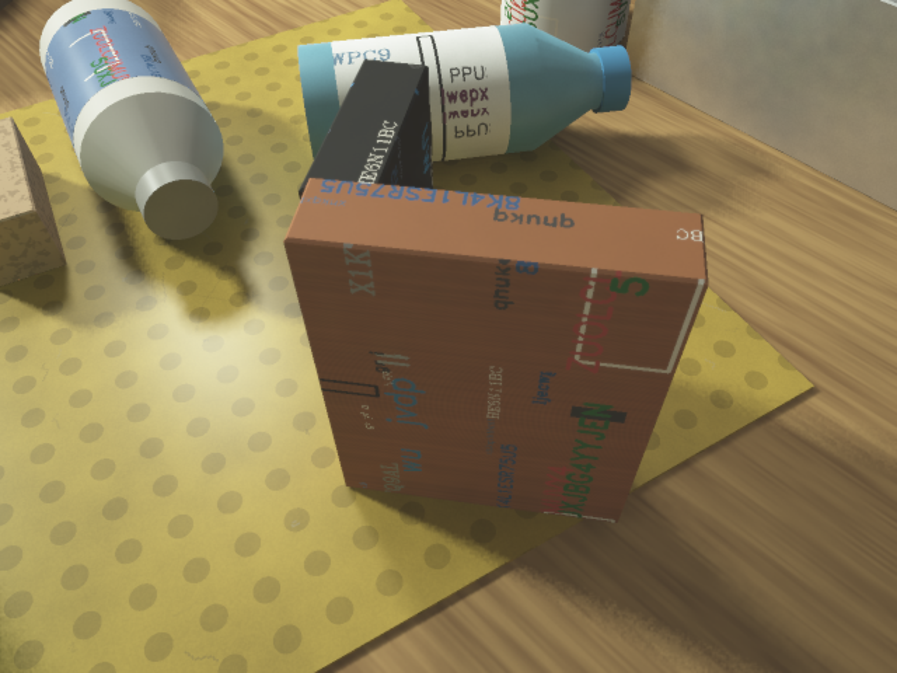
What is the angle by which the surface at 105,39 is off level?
1 deg.
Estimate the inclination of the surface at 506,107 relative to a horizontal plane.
70 deg.
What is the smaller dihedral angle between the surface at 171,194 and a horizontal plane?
90 deg.
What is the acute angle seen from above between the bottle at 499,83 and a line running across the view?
9 deg.
